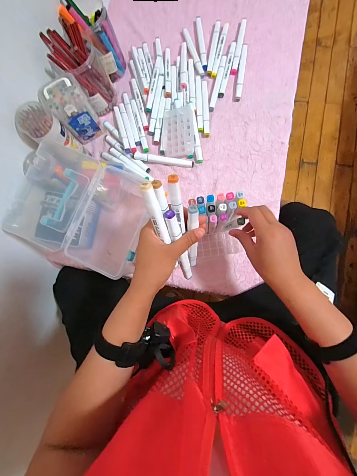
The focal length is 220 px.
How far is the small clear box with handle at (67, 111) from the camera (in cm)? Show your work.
Opposite edges: (51, 80), (91, 140)
Actual size across the line of sight ≈ 17.0 cm
Size in the image = sqrt((91 - 51)^2 + (140 - 80)^2) = 72 px
Distance from the camera = focal length * actual size / size in the image = 220 * 17.0 / 72 = 51.9 cm
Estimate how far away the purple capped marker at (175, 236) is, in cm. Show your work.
Opposite edges: (167, 210), (190, 279)
Actual size across the line of sight ≈ 11.2 cm
Size in the image = sqrt((190 - 167)^2 + (279 - 210)^2) = 73 px
Distance from the camera = focal length * actual size / size in the image = 220 * 11.2 / 73 = 33.8 cm
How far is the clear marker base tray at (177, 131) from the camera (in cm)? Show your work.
Opposite edges: (179, 107), (179, 158)
Actual size across the line of sight ≈ 12.5 cm
Size in the image = 158 - 107 = 51 px
Distance from the camera = focal length * actual size / size in the image = 220 * 12.5 / 51 = 53.9 cm
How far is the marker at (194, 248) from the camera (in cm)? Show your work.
Opposite edges: (193, 204), (191, 267)
Actual size across the line of sight ≈ 10.0 cm
Size in the image = sqrt((193 - 191)^2 + (267 - 204)^2) = 63 px
Distance from the camera = focal length * actual size / size in the image = 220 * 10.0 / 63 = 34.9 cm
